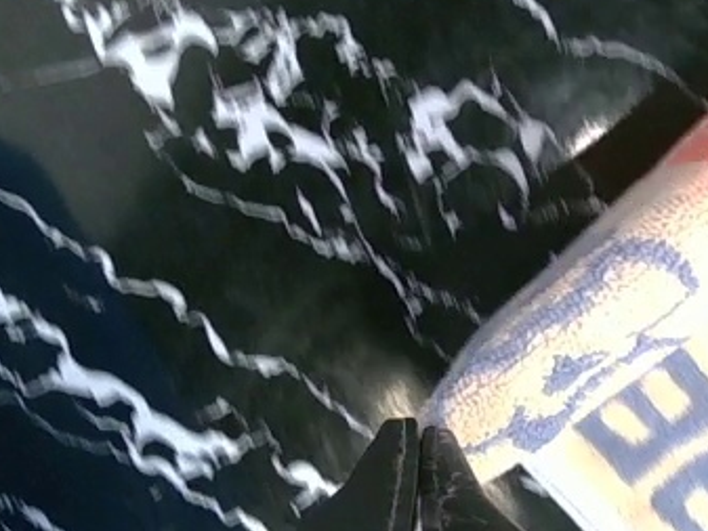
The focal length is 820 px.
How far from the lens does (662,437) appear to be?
23.8cm

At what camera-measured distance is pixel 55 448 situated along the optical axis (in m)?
0.270

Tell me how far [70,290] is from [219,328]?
0.048m

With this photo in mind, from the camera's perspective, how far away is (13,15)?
0.255 metres

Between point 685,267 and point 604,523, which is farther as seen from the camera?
point 604,523

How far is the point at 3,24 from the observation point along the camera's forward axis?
255 millimetres

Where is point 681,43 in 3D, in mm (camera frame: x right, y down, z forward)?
(94, -64, 232)

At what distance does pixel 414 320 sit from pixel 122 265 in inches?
3.59

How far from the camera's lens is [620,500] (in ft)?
0.792

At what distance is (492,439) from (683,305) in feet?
0.133

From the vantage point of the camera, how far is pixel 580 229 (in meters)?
0.241

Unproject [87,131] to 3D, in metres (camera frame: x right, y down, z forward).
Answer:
(-0.078, -0.039, 0.256)

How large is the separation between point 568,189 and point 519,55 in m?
0.041

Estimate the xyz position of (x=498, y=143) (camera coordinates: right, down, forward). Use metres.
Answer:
(0.043, -0.035, 0.241)

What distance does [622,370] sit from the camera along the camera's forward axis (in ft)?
0.451

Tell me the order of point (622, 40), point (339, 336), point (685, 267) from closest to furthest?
point (685, 267)
point (622, 40)
point (339, 336)

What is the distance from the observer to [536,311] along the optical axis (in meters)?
0.139

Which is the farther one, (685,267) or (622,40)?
(622,40)

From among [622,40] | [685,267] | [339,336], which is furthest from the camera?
[339,336]

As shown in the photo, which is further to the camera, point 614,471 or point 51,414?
point 51,414

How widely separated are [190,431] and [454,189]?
11.3cm

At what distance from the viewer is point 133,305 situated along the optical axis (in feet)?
0.856

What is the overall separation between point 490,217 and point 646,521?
106 mm
